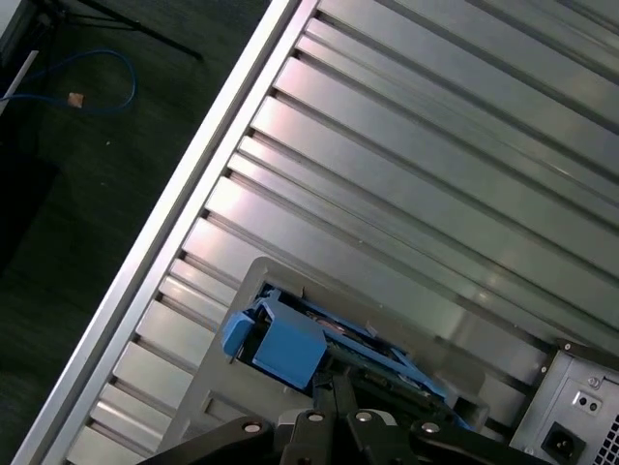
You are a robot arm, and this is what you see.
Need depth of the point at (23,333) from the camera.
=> 112.3 centimeters
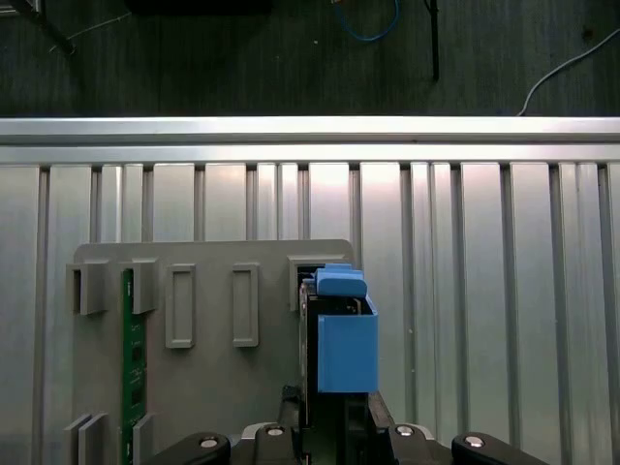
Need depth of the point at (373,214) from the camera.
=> 29.4 centimeters
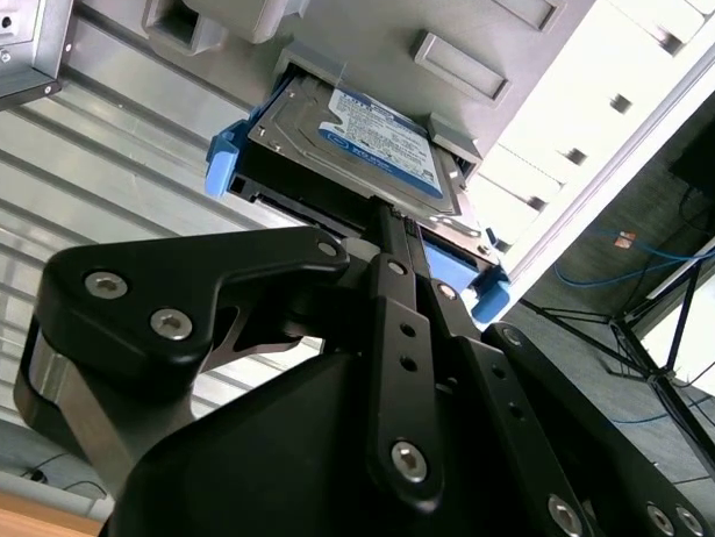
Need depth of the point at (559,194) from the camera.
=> 32.0 centimeters
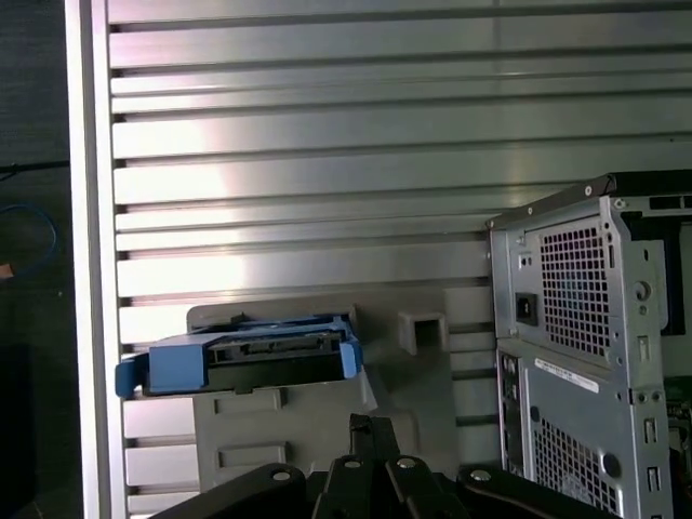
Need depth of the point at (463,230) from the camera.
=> 37.1 centimeters
